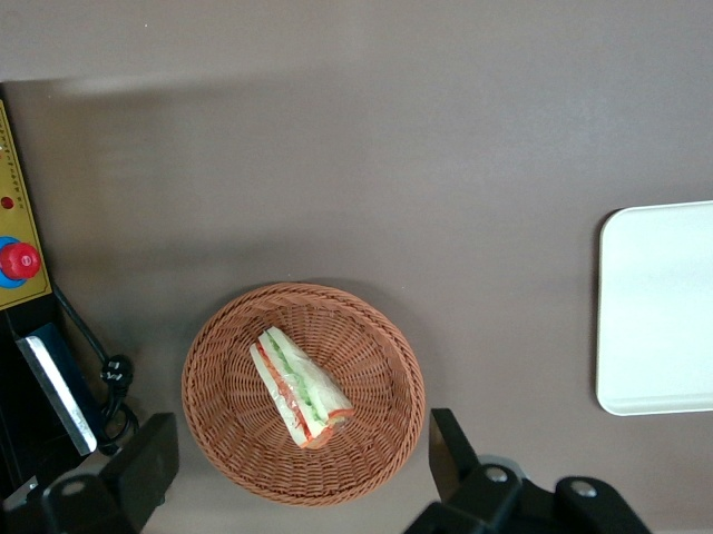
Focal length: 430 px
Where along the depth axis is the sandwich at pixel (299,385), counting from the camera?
476 mm.
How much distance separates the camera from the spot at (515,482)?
103 mm.
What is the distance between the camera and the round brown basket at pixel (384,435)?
559 mm.
